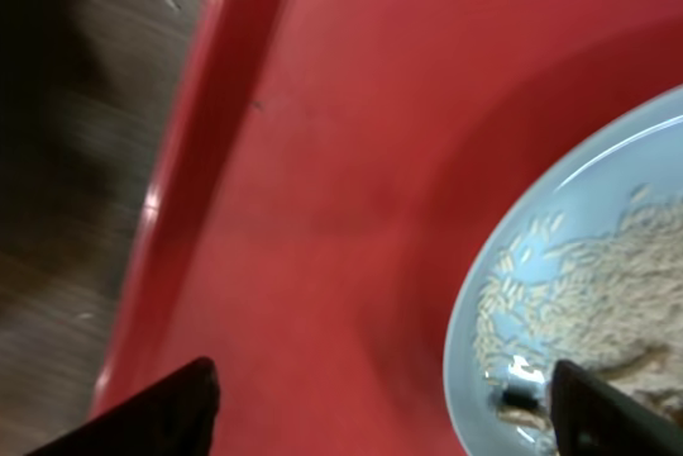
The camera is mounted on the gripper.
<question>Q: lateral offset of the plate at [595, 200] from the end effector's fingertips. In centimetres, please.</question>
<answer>right: 7.2</answer>
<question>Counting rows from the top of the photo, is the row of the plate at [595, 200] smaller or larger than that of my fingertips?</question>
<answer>smaller</answer>
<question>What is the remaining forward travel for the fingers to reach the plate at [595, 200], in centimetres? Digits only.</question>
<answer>6.0</answer>
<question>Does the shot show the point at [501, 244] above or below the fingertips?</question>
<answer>above</answer>
